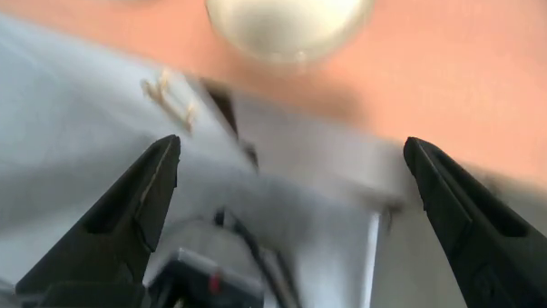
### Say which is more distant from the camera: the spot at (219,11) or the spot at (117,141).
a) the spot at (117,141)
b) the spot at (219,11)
a

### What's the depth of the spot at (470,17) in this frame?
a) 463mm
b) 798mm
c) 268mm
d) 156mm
c

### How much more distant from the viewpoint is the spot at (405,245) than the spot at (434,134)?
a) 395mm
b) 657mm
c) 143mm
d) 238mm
a

